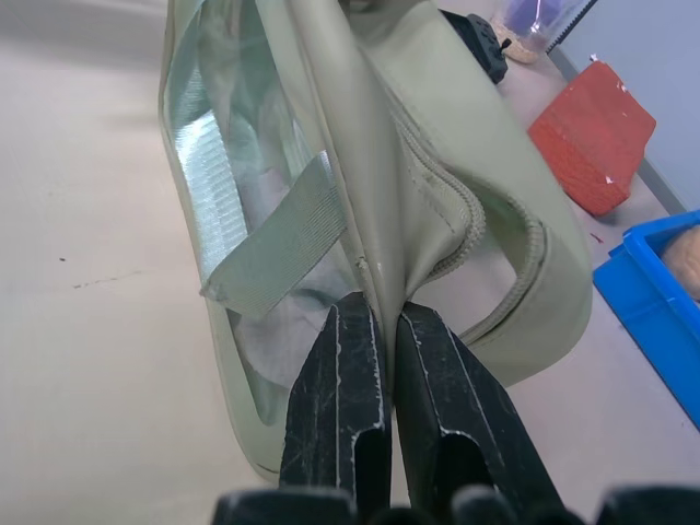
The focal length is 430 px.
<question>What's the range from the camera to the surface at (47,202) (metres)? Answer in JSON.</question>
<answer>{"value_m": 0.234}</answer>
<question>Which is the more distant of the surface at (450,212) and the surface at (213,433)? Answer in JSON.</question>
<answer>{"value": "surface at (213,433)"}</answer>
<question>Please report the distance between the lens and the surface at (120,349). In metres, please. Answer in JSON.</question>
<answer>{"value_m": 0.211}</answer>
